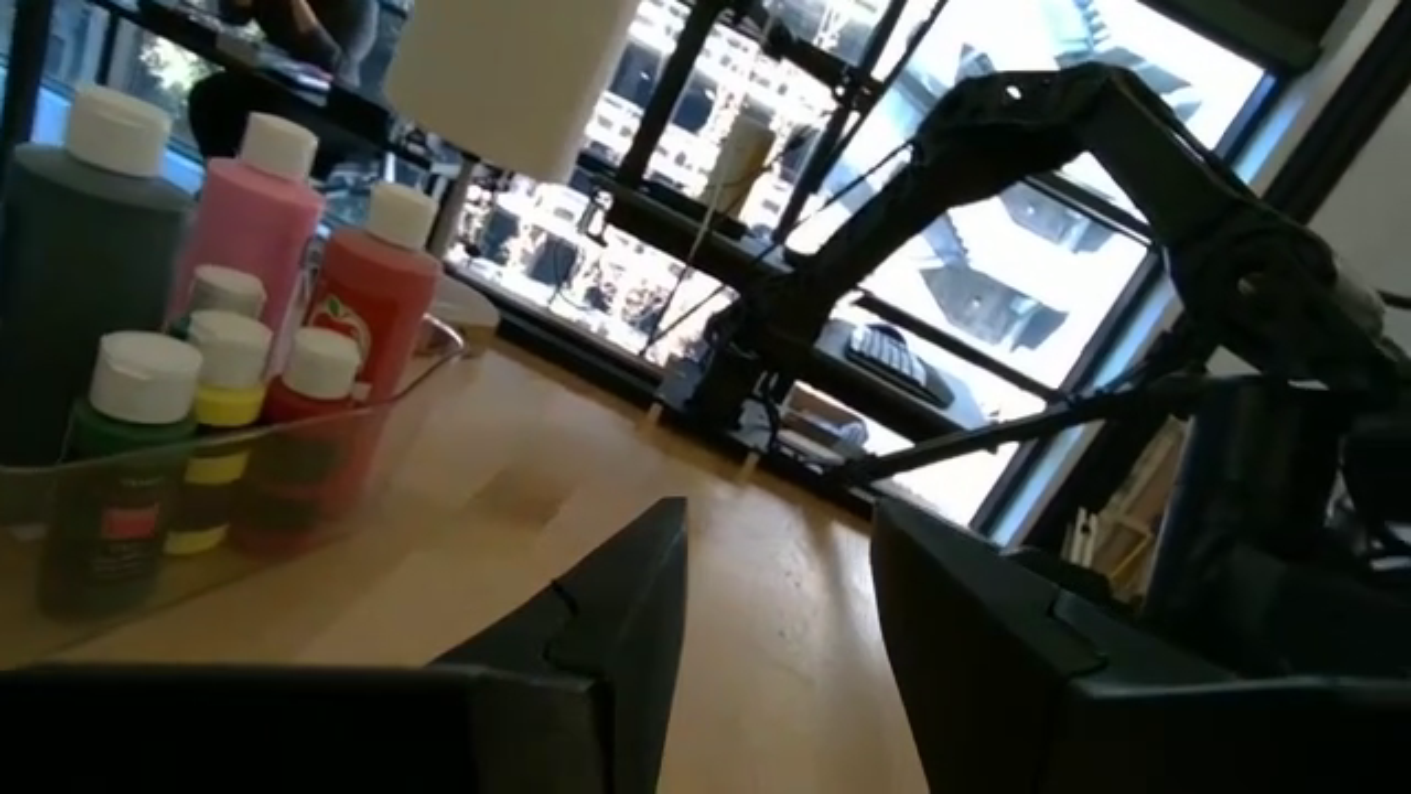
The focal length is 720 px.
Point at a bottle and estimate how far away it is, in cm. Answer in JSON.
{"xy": [232, 338], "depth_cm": 26.9}
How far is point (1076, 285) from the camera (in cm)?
334.7
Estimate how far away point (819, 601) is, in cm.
52.8
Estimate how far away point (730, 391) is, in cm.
71.7
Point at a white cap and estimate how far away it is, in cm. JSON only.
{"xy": [148, 365], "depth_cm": 23.1}
